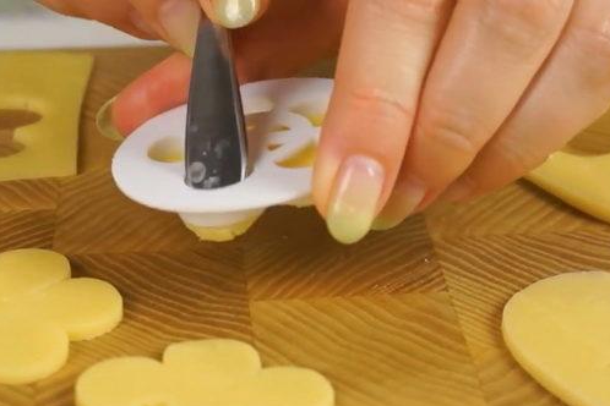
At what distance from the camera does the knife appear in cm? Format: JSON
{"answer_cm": 27.5}
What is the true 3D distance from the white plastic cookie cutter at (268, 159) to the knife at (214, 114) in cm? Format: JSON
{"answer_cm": 1.1}
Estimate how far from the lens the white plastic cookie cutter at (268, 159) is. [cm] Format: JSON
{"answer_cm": 27.7}
